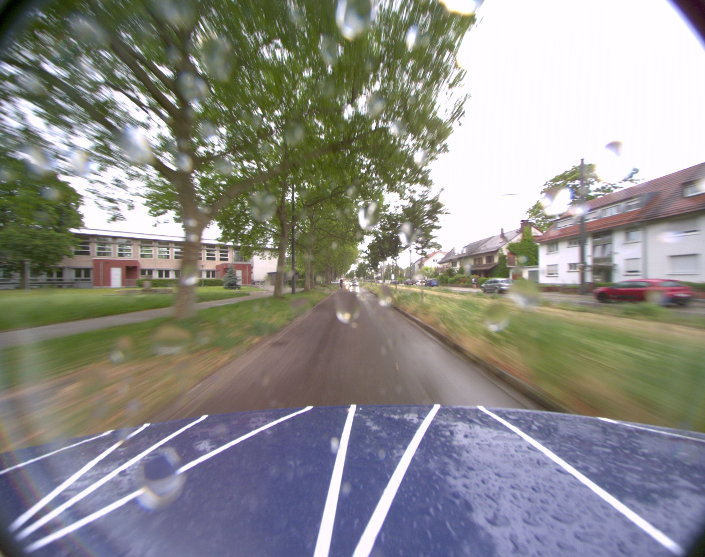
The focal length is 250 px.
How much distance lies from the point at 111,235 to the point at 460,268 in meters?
62.8

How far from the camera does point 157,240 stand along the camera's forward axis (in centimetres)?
4242

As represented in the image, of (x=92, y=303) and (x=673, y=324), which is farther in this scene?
(x=92, y=303)

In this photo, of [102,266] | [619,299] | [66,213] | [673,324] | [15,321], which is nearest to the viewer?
[15,321]

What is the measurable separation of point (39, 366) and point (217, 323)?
4055 mm

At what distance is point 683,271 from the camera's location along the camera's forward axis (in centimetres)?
1860

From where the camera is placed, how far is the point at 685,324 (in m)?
8.12

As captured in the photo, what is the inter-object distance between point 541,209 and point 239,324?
193ft

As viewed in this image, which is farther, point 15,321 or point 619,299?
point 619,299

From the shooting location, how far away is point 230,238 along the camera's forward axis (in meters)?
20.0

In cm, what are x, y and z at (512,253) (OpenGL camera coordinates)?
(2657, 463, -4140)

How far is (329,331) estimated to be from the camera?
26.4 ft

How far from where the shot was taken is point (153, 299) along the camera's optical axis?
13.0 meters

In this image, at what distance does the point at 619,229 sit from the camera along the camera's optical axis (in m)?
23.0

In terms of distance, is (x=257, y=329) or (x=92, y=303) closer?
(x=257, y=329)

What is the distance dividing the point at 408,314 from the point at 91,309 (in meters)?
12.6

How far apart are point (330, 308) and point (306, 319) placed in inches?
135

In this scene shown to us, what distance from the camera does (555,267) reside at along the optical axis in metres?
30.4

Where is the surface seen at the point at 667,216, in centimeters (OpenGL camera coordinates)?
(2409, 497, -1904)

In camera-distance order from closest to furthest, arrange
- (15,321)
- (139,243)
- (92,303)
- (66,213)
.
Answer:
(15,321) < (92,303) < (66,213) < (139,243)

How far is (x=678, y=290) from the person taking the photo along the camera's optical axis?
41.4 feet

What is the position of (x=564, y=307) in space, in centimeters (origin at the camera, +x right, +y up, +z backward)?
(1080, -135, -1270)

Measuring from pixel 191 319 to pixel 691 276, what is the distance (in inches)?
1227
